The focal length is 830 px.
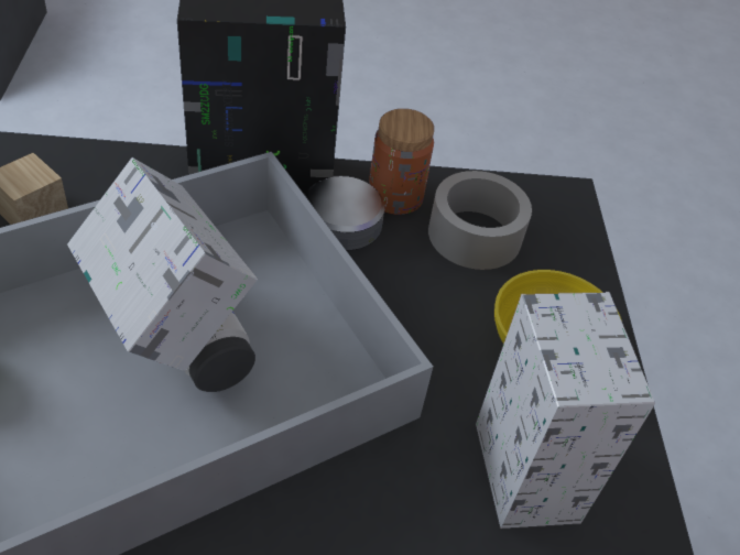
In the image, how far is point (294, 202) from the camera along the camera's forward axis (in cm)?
81.0

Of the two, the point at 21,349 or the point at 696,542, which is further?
the point at 696,542

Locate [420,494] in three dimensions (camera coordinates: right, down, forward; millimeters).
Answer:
(41, 178, 680)

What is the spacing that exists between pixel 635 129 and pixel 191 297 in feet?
5.652

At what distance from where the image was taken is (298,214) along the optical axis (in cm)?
81.0

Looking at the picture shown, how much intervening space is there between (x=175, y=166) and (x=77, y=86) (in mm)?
1224

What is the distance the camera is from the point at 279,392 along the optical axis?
0.730 meters

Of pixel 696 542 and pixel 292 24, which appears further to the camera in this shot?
pixel 696 542

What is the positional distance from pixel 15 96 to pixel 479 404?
161.2 cm

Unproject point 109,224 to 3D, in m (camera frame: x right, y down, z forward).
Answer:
(-0.219, -0.045, 0.694)

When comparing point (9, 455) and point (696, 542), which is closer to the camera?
point (9, 455)

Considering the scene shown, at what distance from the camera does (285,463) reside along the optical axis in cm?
65.8

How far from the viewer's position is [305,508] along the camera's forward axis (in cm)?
66.1

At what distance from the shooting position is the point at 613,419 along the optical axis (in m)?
0.560

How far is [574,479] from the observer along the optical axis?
61.8cm

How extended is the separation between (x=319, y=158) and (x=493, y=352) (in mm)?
277

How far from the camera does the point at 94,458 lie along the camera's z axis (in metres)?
0.668
